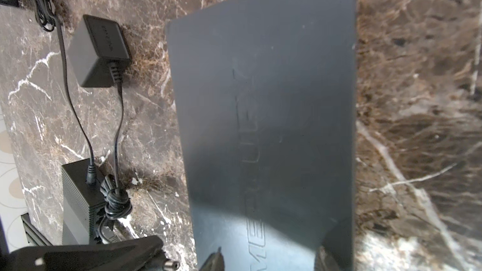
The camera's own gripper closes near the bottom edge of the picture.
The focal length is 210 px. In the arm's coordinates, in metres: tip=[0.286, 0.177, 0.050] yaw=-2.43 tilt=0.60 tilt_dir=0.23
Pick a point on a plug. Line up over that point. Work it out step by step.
Plug: pixel (98, 51)
Spot straight below the gripper: (280, 247)
Error right in the image: about -0.161 m
Error up in the image: about 0.100 m
Image right, in the arm's axes = (cos(yaw), sin(yaw)) = (cos(-2.43), sin(-2.43)) = (-0.757, -0.653)
Image up, in the arm's axes = (-sin(yaw), cos(yaw)) = (0.653, -0.757)
Move = error right * image right + error up * image up = -0.161 * (-0.757, -0.653) + 0.100 * (0.653, -0.757) = (0.187, 0.029) m
Target = tip + move = (0.286, 0.177) + (0.187, 0.029) = (0.473, 0.206) m
Distance to move = sqrt(0.187^2 + 0.029^2) = 0.189 m
Already lined up (within 0.02 m)? 0.189 >= 0.02, so no
